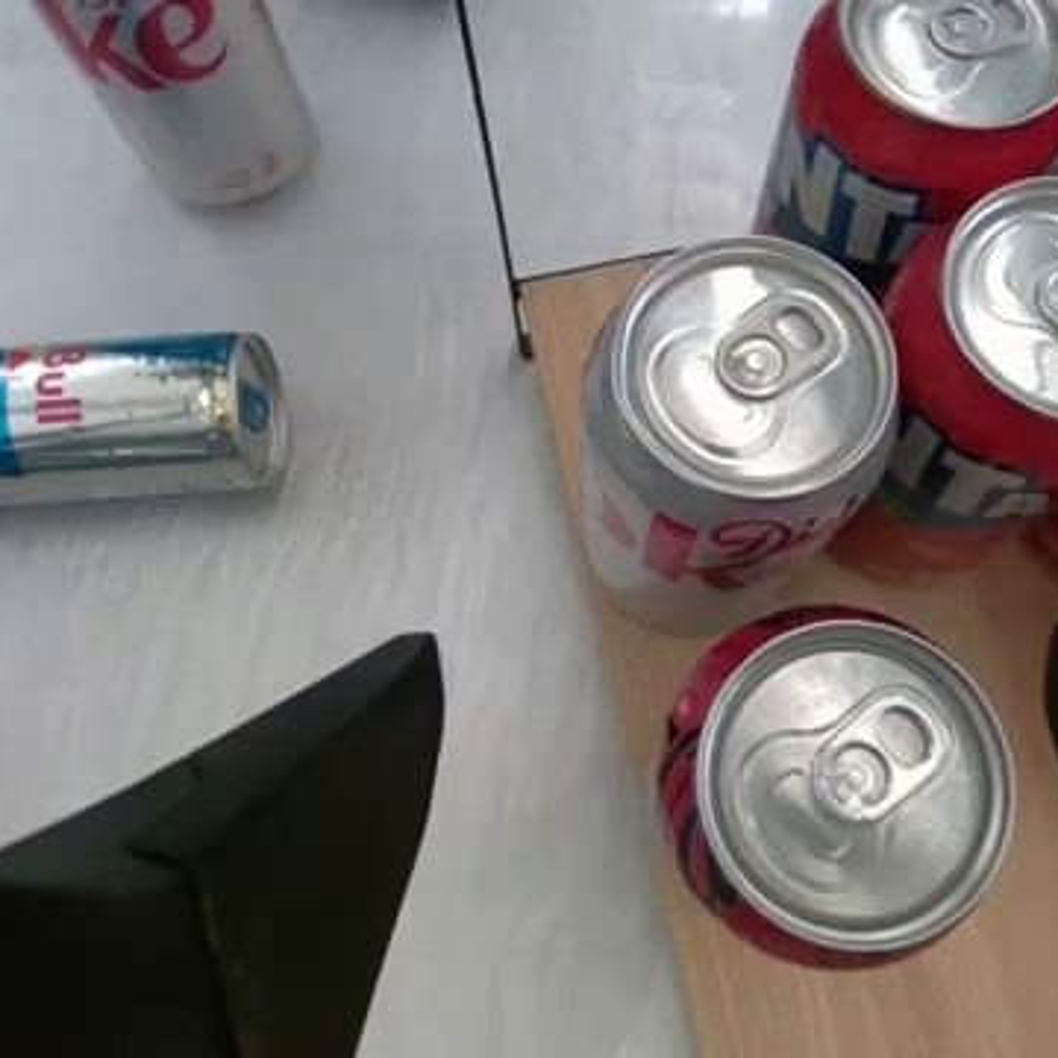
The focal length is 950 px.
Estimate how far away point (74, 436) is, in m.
0.29
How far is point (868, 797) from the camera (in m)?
0.16
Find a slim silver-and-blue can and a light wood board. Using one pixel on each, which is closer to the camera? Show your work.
Slim silver-and-blue can: at (124, 415), depth ≈ 29.5 cm
Light wood board: at (1033, 985), depth ≈ 26.6 cm
Compare the depths: 26.6 < 29.5
Closer: light wood board
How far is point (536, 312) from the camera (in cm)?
31.6
